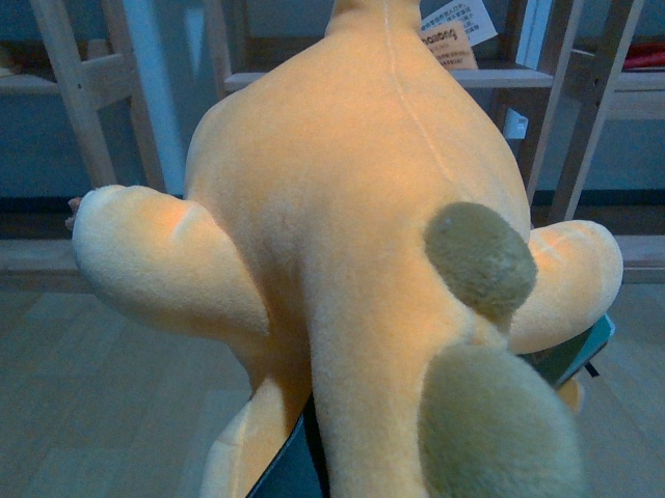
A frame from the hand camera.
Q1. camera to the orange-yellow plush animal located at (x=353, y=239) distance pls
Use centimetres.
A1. 7.2 centimetres

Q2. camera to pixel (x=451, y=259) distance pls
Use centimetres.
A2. 6.3 centimetres

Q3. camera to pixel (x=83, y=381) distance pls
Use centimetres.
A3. 80.1 centimetres

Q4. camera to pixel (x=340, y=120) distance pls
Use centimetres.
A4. 10.1 centimetres

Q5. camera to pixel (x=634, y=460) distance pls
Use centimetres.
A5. 65.6 centimetres

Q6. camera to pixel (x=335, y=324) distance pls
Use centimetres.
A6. 6.8 centimetres

